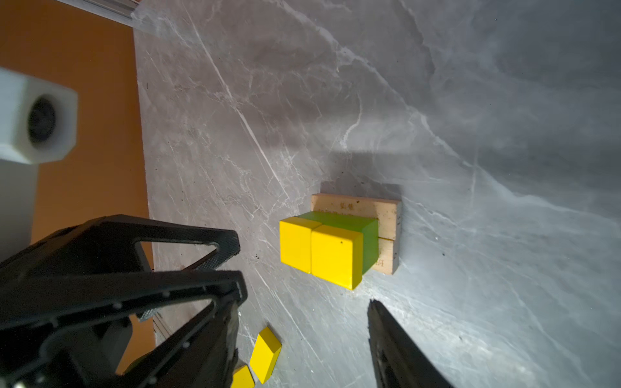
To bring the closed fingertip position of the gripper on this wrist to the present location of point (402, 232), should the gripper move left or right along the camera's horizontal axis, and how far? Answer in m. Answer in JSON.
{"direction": "right", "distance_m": 0.075}

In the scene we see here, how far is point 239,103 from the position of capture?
27.4cm

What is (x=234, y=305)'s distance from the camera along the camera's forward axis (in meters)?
0.09

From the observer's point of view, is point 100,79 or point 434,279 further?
point 100,79

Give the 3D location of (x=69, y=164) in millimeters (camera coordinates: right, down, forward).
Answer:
(-505, -48, 469)

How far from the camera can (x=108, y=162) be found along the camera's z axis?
0.51 meters

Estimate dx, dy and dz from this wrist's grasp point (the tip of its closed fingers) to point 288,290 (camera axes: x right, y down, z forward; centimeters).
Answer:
(-1.7, 6.0, 15.7)

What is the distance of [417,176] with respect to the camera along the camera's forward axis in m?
0.15

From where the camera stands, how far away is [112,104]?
50.5cm

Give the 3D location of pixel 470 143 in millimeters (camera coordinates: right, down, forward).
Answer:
(102, -25, 133)

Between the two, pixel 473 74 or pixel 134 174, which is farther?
pixel 134 174

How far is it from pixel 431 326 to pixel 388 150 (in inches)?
4.89

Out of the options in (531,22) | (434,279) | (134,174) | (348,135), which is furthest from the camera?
(134,174)

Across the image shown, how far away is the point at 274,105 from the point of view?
0.773 feet

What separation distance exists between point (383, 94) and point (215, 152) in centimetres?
25.0

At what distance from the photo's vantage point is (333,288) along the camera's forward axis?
210mm

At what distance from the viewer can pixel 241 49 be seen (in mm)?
260

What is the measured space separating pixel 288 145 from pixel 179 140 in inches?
10.66

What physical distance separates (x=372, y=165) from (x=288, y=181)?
3.68 inches

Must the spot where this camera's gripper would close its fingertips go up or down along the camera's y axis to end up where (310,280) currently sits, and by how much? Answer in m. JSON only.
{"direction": "down", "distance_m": 0.040}

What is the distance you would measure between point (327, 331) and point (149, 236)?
182 millimetres

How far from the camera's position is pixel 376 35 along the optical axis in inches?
6.36

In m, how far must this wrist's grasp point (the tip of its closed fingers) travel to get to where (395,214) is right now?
0.09

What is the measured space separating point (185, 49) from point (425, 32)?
35.8 cm

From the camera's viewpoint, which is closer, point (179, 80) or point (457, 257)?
point (457, 257)

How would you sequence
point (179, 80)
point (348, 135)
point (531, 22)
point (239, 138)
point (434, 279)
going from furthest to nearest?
point (179, 80) → point (239, 138) → point (348, 135) → point (434, 279) → point (531, 22)

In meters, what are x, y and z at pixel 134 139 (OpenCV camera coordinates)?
(-0.418, -0.112, 0.538)
